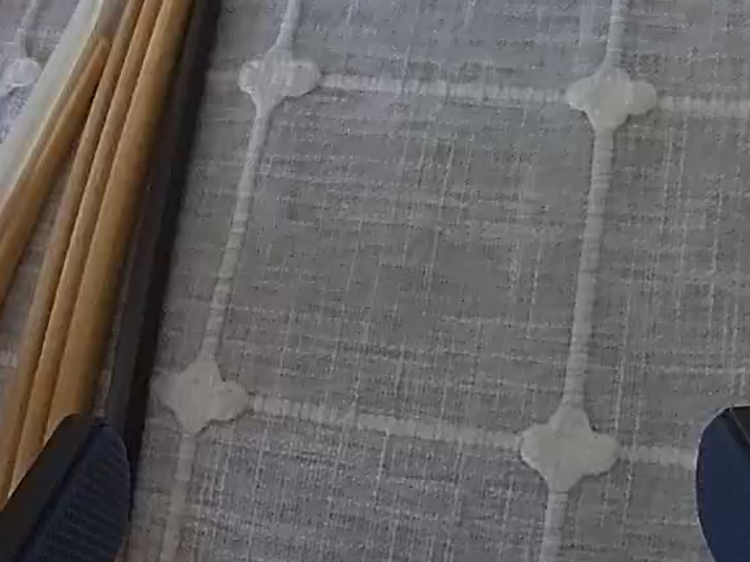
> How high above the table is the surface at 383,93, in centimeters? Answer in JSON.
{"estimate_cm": 0.0}
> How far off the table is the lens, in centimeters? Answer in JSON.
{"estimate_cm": 17.3}
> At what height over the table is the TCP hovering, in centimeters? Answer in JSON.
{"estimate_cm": 4.2}
